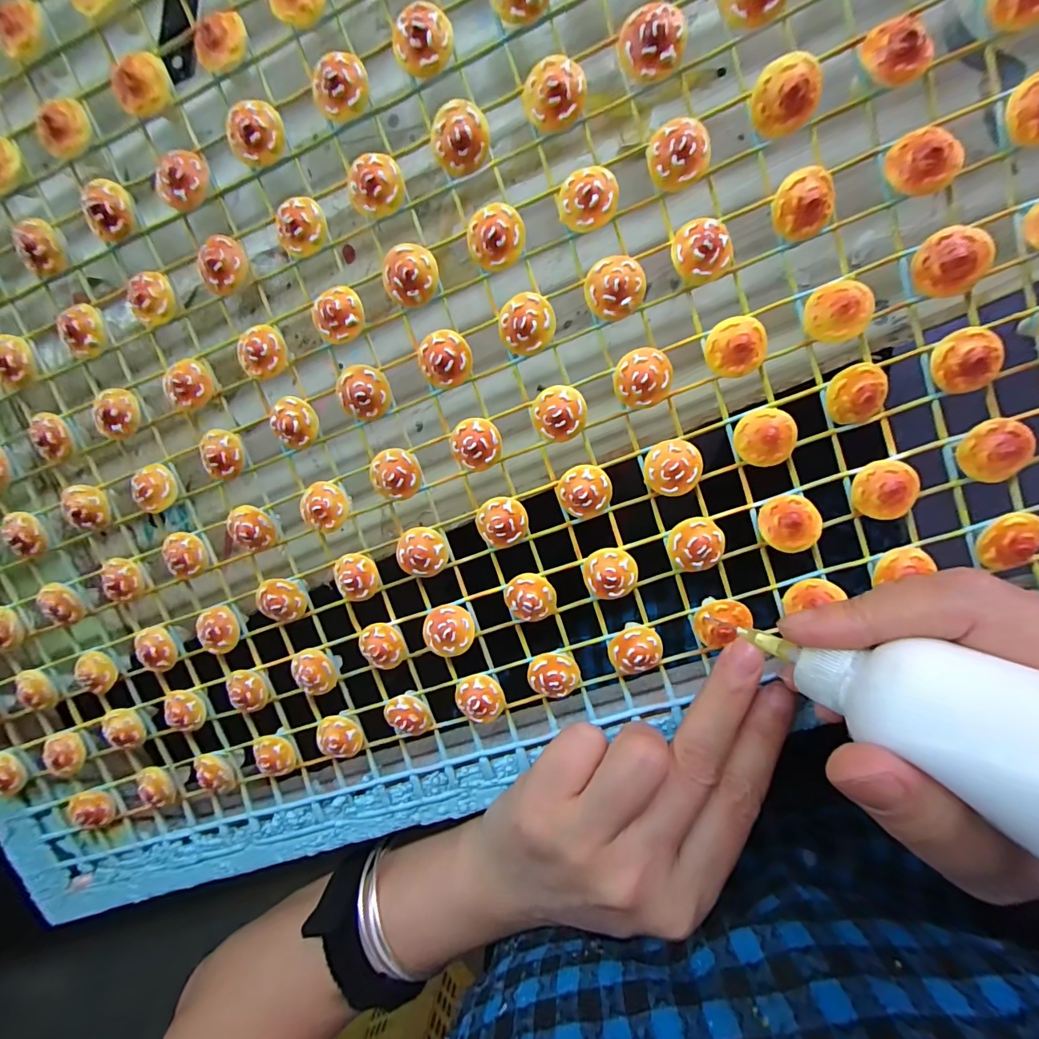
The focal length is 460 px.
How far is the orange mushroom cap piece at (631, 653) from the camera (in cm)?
17.5
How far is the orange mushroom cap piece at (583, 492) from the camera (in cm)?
16.9
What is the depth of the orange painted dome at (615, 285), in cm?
15.6
